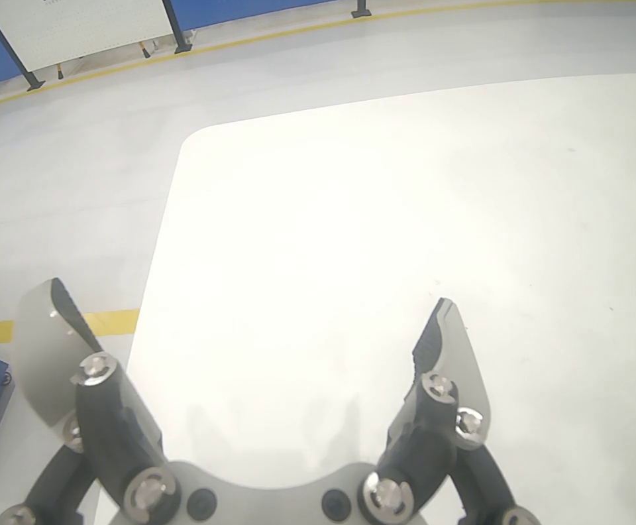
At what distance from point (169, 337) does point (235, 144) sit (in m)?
0.32

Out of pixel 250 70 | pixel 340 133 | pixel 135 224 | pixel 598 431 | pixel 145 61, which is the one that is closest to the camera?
pixel 598 431

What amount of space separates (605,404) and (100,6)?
11.674ft

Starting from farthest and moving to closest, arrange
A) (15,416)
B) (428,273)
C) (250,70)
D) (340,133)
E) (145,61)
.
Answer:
(145,61)
(250,70)
(15,416)
(340,133)
(428,273)

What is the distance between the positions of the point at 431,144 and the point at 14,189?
233.1 centimetres

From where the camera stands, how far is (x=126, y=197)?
4.961ft

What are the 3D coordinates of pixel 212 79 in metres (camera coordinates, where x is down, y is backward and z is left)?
(-1.296, -2.227, 0.744)

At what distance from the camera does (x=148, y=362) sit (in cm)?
27.2

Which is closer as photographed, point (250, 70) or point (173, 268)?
point (173, 268)

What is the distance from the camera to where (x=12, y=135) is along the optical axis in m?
2.09

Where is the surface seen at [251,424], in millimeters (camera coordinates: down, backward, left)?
(129, -239, 52)

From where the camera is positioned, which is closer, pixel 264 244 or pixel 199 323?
pixel 199 323

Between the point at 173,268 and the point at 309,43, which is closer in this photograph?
the point at 173,268

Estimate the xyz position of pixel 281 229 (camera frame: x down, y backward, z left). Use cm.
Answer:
(-3.8, -36.9, 4.2)

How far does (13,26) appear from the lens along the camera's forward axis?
7.409 feet

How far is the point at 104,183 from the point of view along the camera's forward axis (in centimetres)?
160.4

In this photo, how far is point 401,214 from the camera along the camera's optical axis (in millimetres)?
375

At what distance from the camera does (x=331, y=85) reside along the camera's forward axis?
6.542 feet

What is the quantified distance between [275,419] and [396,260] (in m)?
0.19

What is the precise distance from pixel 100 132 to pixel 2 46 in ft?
5.68

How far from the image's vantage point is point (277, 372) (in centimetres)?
26.5

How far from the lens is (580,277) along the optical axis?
31.5 centimetres

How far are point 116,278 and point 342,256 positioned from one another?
1.20 metres
